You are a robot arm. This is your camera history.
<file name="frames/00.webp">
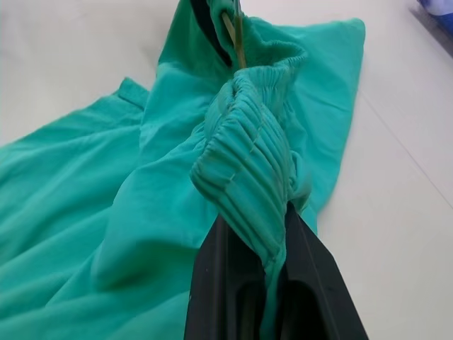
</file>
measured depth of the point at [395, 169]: 28.7 centimeters
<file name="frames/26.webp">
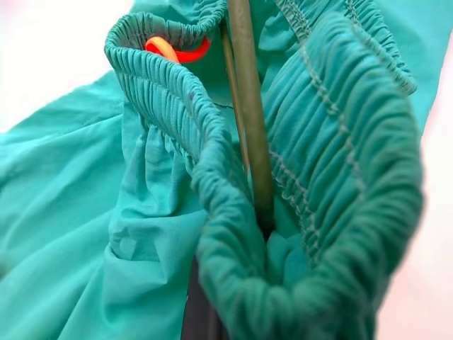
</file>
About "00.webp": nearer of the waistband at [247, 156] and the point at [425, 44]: the waistband at [247, 156]
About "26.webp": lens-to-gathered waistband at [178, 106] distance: 8.4 centimeters
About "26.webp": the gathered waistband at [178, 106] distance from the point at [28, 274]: 10.5 centimeters
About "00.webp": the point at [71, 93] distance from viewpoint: 23.8 centimeters
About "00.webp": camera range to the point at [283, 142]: 7.3 centimeters
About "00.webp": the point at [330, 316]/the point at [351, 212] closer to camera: the point at [330, 316]
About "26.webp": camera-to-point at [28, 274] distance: 12.2 centimeters
